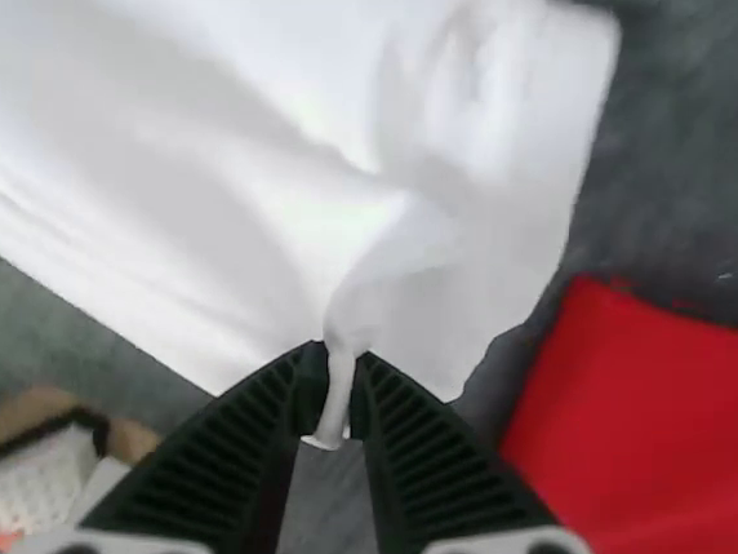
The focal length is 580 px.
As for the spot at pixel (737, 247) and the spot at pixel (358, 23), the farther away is the spot at pixel (737, 247).
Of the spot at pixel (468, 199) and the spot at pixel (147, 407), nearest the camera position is the spot at pixel (468, 199).
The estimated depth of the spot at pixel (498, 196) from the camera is one hundred eighty-three millimetres.
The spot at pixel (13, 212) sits one hundred eighty-seven millimetres from the camera.
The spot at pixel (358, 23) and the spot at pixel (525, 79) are fifty-two millimetres apart.
